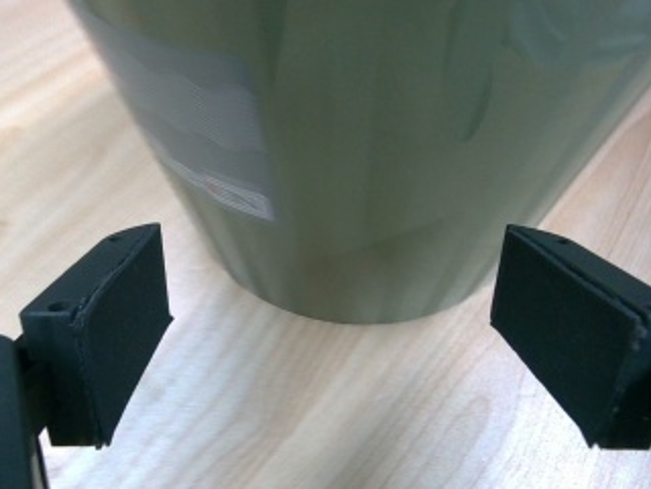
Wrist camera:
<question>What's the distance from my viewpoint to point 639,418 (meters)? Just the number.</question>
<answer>0.074</answer>
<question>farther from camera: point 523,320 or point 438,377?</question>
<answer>point 438,377</answer>
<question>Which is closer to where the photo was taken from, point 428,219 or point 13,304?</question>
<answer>point 428,219</answer>
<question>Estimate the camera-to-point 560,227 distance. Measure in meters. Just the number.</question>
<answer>0.207</answer>
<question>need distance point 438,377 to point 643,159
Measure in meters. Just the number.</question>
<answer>0.162</answer>
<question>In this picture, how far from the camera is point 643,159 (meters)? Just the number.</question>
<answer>0.230</answer>
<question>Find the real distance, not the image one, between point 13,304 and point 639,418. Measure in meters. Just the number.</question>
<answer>0.220</answer>
